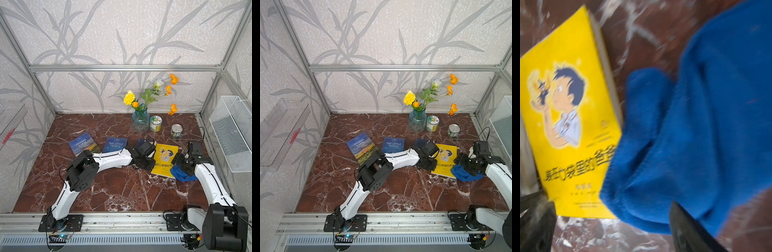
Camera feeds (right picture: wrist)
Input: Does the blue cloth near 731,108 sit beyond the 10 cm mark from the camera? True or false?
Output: true
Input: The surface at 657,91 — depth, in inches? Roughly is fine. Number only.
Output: 6
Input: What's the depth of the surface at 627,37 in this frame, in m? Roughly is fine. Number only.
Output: 0.16
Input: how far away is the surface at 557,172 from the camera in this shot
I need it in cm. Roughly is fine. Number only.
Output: 18
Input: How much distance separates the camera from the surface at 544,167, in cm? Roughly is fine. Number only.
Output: 18
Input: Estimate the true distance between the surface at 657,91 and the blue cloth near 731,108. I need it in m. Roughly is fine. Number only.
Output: 0.06
